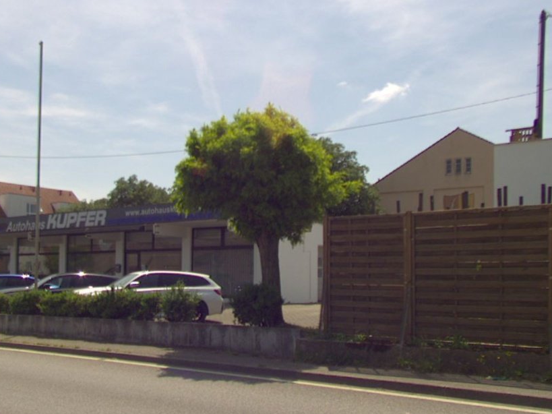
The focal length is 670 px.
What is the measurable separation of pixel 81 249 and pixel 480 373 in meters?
27.2

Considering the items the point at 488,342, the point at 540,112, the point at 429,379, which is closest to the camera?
the point at 429,379

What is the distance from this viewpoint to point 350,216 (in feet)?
34.1

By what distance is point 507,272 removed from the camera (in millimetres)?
9107

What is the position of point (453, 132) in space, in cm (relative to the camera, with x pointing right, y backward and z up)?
(1404, -5745, 572)

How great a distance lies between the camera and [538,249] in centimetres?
896

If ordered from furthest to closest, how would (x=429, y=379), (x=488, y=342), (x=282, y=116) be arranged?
(x=282, y=116) → (x=488, y=342) → (x=429, y=379)

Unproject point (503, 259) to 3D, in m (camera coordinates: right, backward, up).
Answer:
(2.89, -9.14, -0.67)

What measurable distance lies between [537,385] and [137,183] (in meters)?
58.8

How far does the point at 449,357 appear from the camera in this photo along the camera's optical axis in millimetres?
9125

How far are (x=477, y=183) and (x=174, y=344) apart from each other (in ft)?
155

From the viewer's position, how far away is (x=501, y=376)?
8706 mm

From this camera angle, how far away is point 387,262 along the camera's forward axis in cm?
1004

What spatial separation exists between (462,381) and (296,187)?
445 cm

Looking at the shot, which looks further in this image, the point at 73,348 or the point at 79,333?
the point at 79,333

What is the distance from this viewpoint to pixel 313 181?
12110mm

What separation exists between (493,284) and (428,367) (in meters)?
1.34

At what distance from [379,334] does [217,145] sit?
13.2 ft

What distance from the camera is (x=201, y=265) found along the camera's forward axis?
2864cm

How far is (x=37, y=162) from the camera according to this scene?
16471mm

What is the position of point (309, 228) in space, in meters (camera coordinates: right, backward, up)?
(0.59, -12.83, -0.41)

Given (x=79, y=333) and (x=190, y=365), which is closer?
(x=190, y=365)

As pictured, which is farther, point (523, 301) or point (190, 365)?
point (190, 365)
